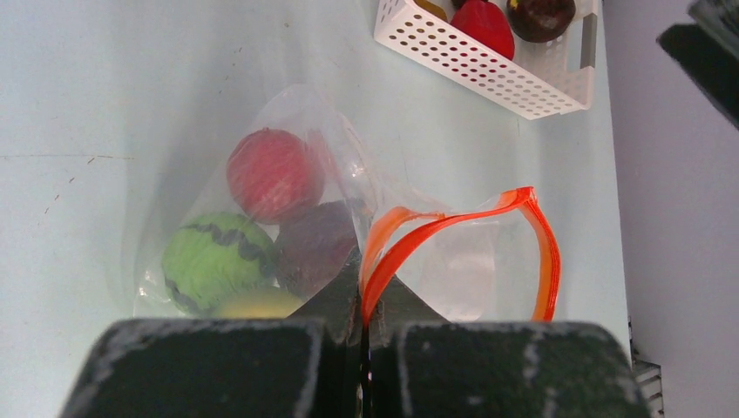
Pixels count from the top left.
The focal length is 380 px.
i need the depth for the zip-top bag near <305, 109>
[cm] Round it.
37 centimeters.
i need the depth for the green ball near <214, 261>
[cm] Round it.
25 centimeters.
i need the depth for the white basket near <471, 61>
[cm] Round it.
41 centimeters.
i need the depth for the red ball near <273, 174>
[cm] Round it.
28 centimeters.
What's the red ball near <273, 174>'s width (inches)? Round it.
3 inches.
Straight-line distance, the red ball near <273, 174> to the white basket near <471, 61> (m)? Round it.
0.27 meters.
